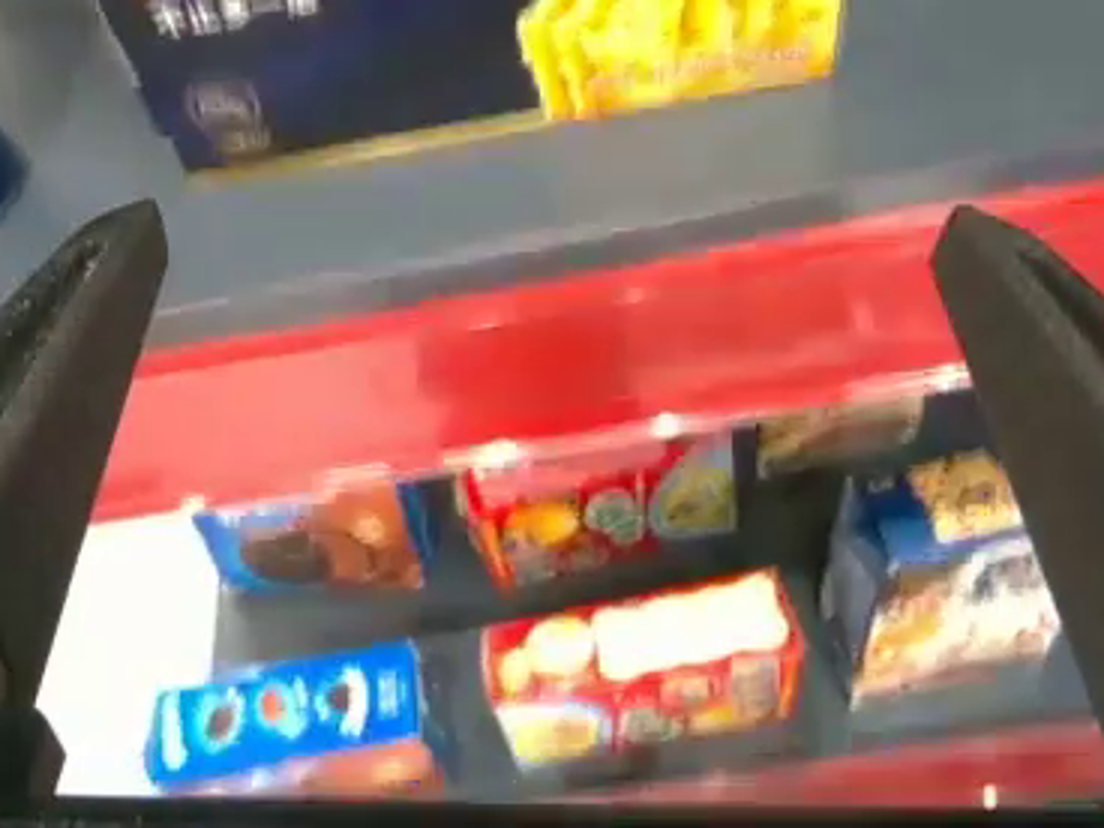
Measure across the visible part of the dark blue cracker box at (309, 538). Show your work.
Physical size ≈ 12.6 cm
Endpoints: (205, 541), (430, 536)
Size in the image = sqrt((430 - 205)^2 + (541 - 536)^2) = 225 px
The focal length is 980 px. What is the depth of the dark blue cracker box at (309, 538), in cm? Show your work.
Distance = focal length * physical size / size in the image = 980 * 12.6 / 225 = 54.9 cm
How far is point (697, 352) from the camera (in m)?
0.21
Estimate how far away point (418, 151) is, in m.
0.23
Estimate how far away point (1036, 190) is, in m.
0.20
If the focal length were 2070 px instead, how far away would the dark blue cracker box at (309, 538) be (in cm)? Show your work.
Distance = focal length * physical size / size in the image = 2070 * 12.6 / 225 = 115.9 cm
